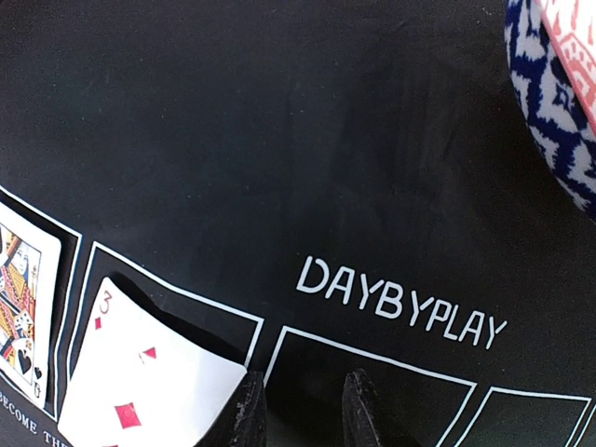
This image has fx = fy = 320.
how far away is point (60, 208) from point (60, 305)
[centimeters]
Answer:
About 3.9 cm.
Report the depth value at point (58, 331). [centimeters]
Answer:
About 10.0 cm.
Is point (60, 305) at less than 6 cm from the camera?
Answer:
Nope.
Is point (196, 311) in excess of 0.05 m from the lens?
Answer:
Yep.
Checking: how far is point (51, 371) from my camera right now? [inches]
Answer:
About 3.9 in.
